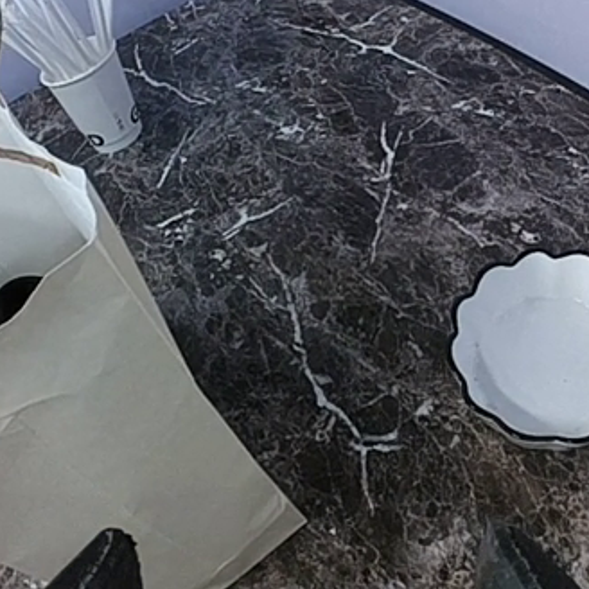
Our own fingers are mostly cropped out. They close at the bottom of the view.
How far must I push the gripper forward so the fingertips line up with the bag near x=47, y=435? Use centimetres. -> The bag near x=47, y=435: 7.6 centimetres.
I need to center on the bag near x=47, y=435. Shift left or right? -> Hmm, left.
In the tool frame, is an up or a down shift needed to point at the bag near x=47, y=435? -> Move the gripper down.
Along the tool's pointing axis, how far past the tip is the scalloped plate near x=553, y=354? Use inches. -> Around 10.0 inches to go.
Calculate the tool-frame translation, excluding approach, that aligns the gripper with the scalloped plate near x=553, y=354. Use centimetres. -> Move 16.1 centimetres right and 14.1 centimetres down.
